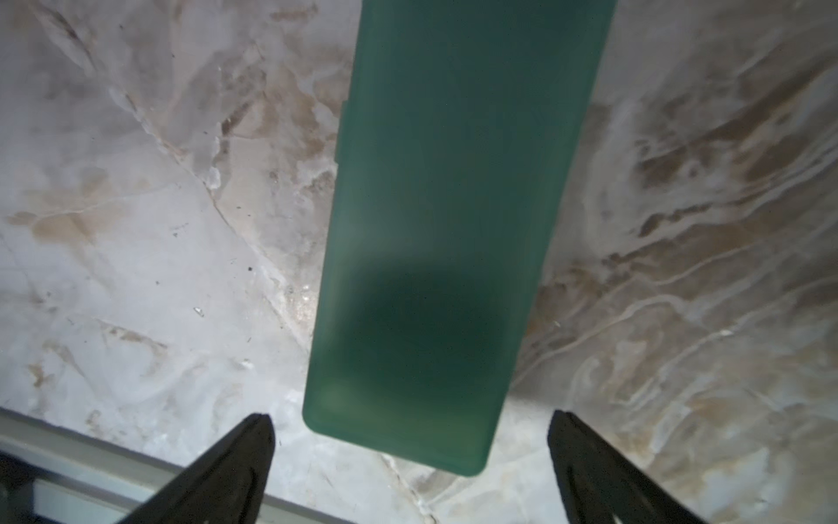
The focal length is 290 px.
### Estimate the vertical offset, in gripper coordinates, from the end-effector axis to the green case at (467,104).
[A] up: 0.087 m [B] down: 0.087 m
[A] up: 0.087 m

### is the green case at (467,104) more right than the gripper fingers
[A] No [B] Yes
[B] Yes

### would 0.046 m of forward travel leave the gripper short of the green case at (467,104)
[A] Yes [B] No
[B] No

